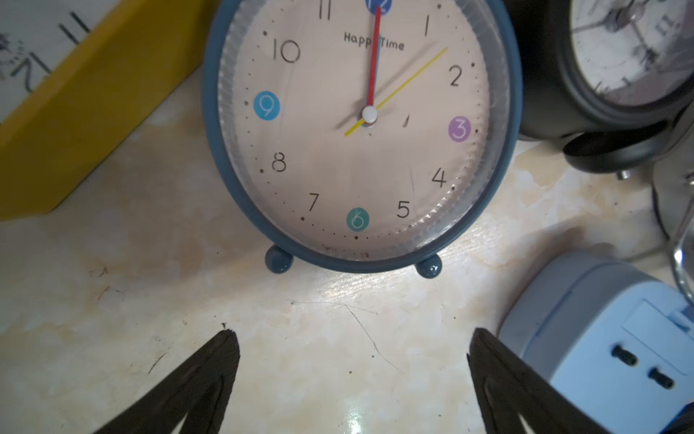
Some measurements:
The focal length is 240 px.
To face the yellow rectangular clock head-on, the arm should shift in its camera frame up.
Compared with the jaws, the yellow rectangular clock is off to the left.
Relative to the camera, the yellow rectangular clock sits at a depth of 3.1 inches.
